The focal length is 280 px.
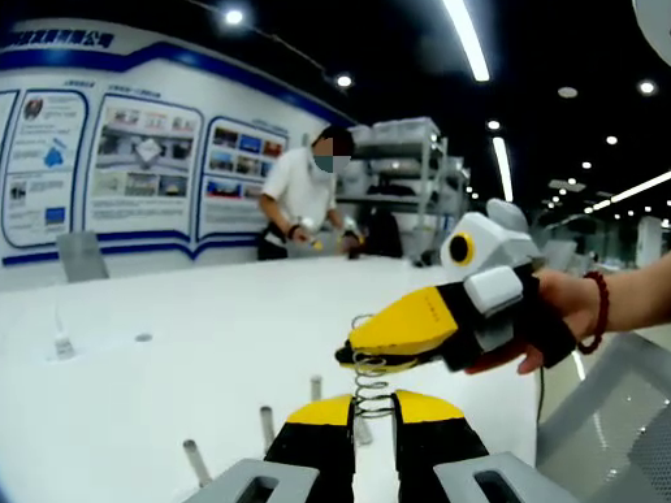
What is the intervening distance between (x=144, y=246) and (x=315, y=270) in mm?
1538

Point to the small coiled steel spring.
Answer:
[372, 376]

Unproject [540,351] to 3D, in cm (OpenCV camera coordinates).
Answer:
(15.4, 7.6, 15.7)

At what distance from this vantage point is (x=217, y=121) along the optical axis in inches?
83.49

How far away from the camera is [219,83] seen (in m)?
2.016

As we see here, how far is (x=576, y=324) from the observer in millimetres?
153

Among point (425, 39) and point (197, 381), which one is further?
point (425, 39)

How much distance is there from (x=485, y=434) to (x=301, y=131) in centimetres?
320.6

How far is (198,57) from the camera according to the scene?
1765 millimetres

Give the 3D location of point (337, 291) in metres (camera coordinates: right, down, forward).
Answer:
(0.006, 0.130, 0.885)

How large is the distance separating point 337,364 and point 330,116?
348.2 centimetres

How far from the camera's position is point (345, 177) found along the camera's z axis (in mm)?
2926

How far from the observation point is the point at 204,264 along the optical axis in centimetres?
227.9

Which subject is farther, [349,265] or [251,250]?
[251,250]

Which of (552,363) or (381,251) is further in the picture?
(381,251)

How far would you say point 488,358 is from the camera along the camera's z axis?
170 millimetres

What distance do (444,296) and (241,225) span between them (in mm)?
2616

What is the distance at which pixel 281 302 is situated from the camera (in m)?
0.730
